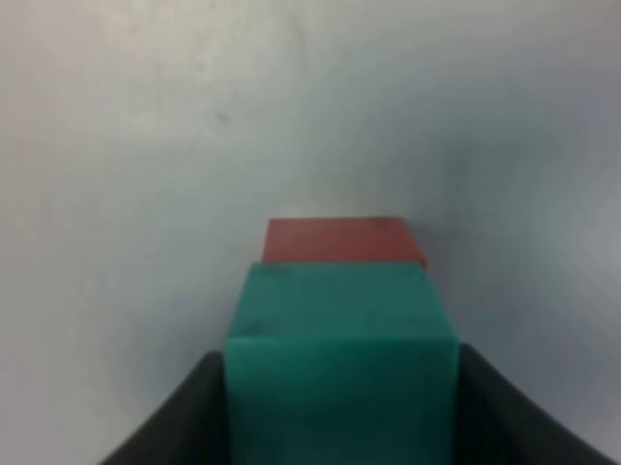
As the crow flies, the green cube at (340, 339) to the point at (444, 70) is 9.1 cm.
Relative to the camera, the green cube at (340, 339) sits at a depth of 10.8 cm.
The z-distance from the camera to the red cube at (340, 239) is 15.6 cm.
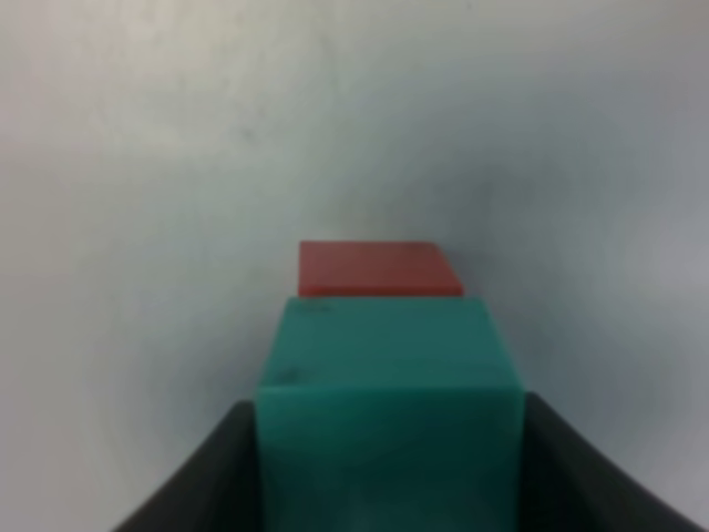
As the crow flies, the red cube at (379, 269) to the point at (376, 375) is 5.6 cm.
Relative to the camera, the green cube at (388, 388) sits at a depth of 11.4 cm.
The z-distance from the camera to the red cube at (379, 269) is 17.0 cm.
